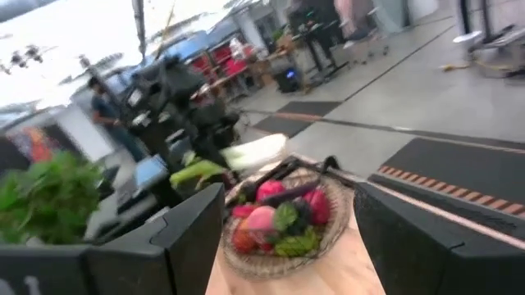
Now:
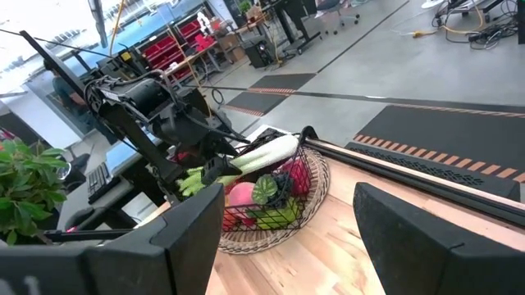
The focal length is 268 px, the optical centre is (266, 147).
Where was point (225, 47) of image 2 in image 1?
[255, 72]
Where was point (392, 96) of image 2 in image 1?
[420, 128]
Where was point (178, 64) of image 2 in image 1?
[209, 86]
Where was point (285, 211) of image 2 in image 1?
[303, 239]
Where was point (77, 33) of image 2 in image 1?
[120, 55]
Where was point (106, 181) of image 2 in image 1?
[134, 194]
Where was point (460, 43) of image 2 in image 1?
[494, 79]
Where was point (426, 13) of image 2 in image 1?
[459, 47]
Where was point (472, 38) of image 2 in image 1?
[508, 74]
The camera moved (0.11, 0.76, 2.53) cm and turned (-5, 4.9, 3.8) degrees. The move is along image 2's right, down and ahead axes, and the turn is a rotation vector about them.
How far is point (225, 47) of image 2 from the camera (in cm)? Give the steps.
Same point in image 1: (255, 72)
Lens distortion: small
Corrected for the turn = (255, 72) rotated by (5, -4.9, -3.8) degrees = (225, 47)
Disparity in x = 225 - 225 = 0 px, too small to triangulate
Depth by eye ≈ 579.5 cm
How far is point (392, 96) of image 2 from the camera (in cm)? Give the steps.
Same point in image 1: (420, 128)
Lens distortion: small
Corrected for the turn = (420, 128) rotated by (5, -4.9, -3.8) degrees = (390, 96)
Disparity in x = 390 - 392 = -2 px, too small to triangulate
Depth by eye ≈ 257.1 cm
